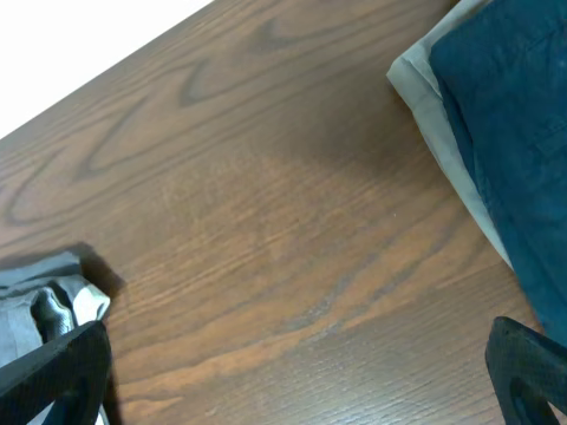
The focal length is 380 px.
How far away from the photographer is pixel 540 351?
0.239 ft

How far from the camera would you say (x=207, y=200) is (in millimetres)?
344

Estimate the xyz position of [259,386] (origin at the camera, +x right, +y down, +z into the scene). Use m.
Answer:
(-0.018, 0.131, 0.289)

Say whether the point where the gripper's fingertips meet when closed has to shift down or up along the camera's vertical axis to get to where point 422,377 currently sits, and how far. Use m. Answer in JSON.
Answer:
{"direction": "down", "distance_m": 0.076}

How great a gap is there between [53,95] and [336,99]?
31.9 cm

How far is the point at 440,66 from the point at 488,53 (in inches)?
1.18

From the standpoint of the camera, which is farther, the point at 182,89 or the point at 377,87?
the point at 182,89

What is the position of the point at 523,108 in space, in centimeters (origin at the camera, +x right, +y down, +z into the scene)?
(15.1, -6.6, 23.5)

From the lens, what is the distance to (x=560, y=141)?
226mm

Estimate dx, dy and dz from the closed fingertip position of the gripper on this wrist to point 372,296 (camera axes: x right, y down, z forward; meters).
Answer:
(0.062, 0.027, 0.182)

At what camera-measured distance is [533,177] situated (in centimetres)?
23.0

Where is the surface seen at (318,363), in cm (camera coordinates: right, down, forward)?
(2.6, 11.0, 27.9)

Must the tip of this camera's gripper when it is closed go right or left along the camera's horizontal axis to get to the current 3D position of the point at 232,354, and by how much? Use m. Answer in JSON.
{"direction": "left", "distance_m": 0.043}

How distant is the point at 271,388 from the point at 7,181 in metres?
0.38

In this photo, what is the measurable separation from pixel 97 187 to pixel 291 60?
22.9 cm

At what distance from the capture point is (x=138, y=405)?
0.32 m

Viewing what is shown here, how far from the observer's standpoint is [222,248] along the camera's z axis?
0.33 metres

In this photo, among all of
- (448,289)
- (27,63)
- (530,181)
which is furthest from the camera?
(27,63)

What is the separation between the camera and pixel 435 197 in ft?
0.91

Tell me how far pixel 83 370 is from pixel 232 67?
330 mm

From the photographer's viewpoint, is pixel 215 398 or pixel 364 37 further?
pixel 364 37

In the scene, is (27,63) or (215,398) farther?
(27,63)

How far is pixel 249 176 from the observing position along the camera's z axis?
13.19 inches

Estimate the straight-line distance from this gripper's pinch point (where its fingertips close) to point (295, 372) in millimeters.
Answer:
205

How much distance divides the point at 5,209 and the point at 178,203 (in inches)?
8.83

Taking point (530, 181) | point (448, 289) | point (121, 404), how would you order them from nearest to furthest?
point (530, 181), point (448, 289), point (121, 404)

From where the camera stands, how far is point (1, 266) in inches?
16.17
